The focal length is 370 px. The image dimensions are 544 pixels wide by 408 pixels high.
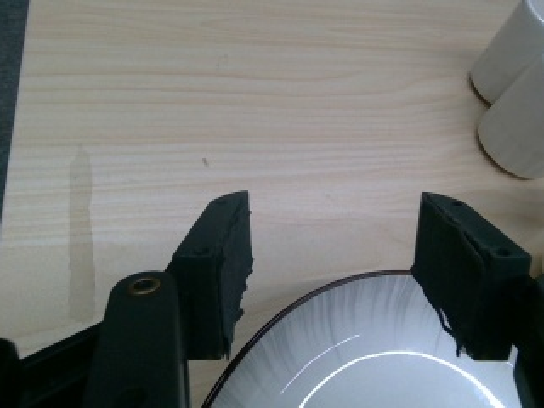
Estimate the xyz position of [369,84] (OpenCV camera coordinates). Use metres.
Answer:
(0.072, -0.087, 0.264)

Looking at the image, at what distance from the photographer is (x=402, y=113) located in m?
0.255

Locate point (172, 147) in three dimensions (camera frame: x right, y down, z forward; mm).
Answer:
(-54, -31, 207)

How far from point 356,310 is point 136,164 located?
0.433ft

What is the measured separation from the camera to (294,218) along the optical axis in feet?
0.650

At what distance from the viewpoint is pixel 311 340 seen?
14.2 cm

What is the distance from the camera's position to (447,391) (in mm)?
155

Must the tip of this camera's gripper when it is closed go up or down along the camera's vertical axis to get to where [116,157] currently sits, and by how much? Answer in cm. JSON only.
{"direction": "up", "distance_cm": 3.2}

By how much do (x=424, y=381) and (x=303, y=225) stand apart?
0.304ft

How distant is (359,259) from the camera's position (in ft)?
0.631

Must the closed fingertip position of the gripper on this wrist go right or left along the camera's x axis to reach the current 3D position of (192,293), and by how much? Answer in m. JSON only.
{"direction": "left", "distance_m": 0.035}

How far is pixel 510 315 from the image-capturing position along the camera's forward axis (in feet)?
0.236

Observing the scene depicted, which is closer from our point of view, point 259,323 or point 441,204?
point 441,204

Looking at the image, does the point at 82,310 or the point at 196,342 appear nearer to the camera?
the point at 196,342

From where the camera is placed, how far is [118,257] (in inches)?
6.78

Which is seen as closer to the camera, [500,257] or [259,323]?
[500,257]

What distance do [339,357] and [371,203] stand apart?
94 mm

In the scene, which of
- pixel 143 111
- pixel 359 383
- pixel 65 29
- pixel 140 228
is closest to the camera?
pixel 359 383

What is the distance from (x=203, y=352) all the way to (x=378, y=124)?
20.4 centimetres

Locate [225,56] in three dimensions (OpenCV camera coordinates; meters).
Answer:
(-0.031, -0.098, 0.250)

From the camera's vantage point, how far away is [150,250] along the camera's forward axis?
17.6 cm

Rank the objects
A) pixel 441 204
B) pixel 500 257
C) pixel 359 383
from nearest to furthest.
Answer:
1. pixel 500 257
2. pixel 441 204
3. pixel 359 383

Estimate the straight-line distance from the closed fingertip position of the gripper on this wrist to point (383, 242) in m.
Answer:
0.098

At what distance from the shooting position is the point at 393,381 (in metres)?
0.154

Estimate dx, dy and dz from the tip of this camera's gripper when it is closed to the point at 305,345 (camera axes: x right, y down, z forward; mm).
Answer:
(-7, 47, 29)

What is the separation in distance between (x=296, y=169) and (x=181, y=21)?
13.8 cm

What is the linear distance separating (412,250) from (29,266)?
0.604ft
